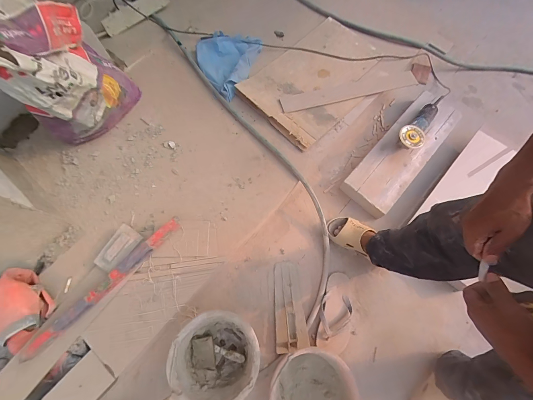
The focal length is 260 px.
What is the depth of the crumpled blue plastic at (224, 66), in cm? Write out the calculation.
Opposite edges: (259, 39), (228, 101)
True span parallel to the image plane ≈ 30.9 cm
Apparent span = √((259 − 228)² + (101 − 39)²) = 69 px
Distance from the camera = focal length × true span ÷ apparent span = 260 × 30.9 ÷ 69 = 116.4 cm
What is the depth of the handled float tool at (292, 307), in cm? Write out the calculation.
Opposite edges: (289, 262), (292, 352)
True span parallel to the image plane ≈ 31.7 cm
Apparent span = √((292 − 289)² + (352 − 262)²) = 90 px
Distance from the camera = focal length × true span ÷ apparent span = 260 × 31.7 ÷ 90 = 91.6 cm
